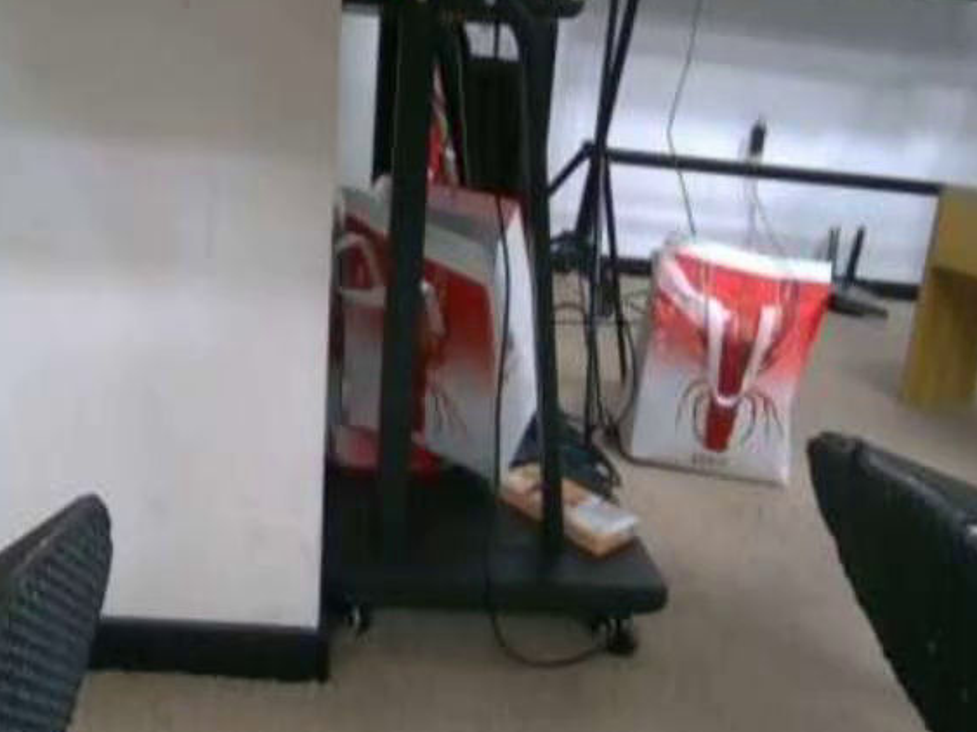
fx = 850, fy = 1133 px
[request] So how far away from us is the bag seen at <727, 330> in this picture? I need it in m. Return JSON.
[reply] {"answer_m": 1.447}
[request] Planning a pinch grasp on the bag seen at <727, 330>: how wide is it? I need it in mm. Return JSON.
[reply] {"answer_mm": 277}
